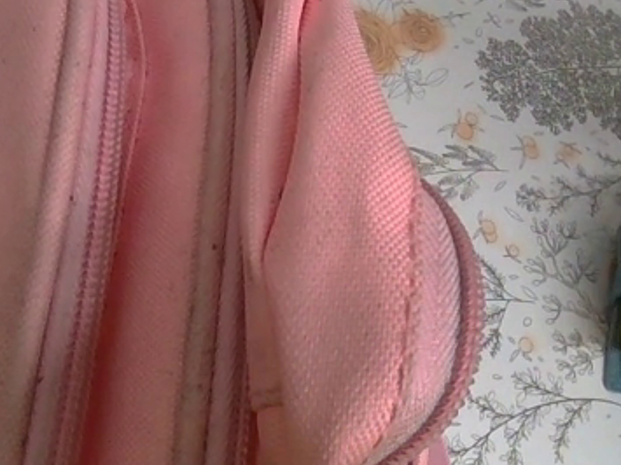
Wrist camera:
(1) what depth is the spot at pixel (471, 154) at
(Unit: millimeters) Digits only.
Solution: 405
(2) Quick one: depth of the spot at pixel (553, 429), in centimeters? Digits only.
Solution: 36.2
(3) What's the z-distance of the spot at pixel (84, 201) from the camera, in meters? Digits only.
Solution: 0.115
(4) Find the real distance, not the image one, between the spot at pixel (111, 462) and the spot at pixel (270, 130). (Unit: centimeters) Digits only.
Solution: 5.8
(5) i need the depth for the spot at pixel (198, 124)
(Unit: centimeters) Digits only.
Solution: 11.6
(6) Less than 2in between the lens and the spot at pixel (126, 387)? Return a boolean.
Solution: false
